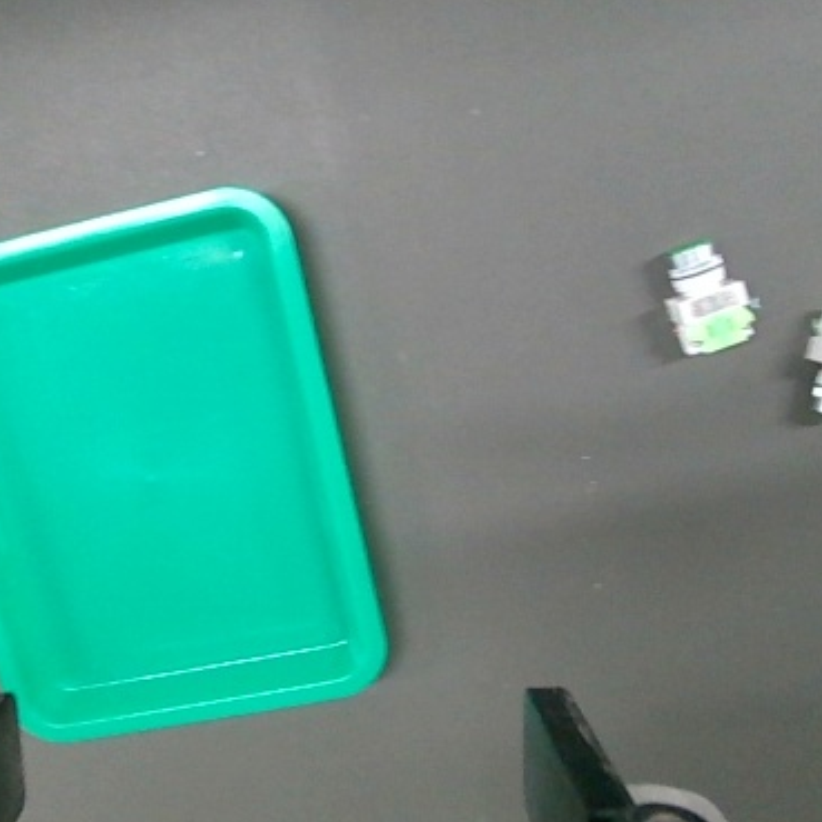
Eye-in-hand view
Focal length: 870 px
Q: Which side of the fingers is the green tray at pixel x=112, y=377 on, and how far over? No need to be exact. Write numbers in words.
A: Thirteen centimetres to the left
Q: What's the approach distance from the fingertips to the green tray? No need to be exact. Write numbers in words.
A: Forty centimetres
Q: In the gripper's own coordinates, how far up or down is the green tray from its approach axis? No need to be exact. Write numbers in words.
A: Six centimetres up
